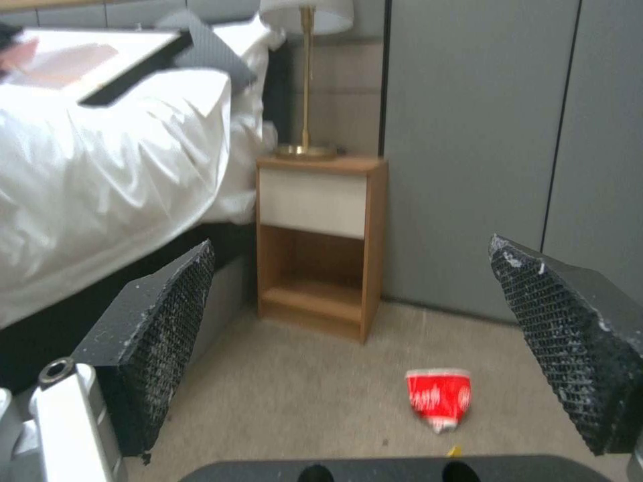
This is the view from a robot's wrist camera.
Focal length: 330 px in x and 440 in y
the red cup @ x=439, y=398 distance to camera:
825 millimeters
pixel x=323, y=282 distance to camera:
1238 millimeters
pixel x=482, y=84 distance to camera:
1029 millimeters
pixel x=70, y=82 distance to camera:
717 millimeters
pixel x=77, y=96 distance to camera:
657 millimeters
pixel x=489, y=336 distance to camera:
1126 millimeters
